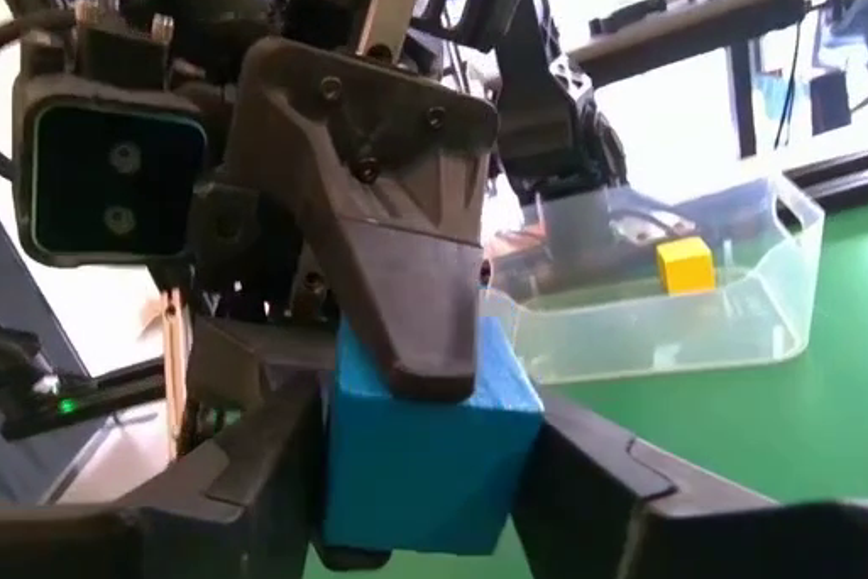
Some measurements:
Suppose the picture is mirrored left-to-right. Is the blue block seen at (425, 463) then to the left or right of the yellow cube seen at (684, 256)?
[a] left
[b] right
b
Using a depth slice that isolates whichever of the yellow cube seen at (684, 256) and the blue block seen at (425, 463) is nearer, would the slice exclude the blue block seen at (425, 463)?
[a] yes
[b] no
b
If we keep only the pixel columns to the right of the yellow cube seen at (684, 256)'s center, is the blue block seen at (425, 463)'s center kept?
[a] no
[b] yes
a
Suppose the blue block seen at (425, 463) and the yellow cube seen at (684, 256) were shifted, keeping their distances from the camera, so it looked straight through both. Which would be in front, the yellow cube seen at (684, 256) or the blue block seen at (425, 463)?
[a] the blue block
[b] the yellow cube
a
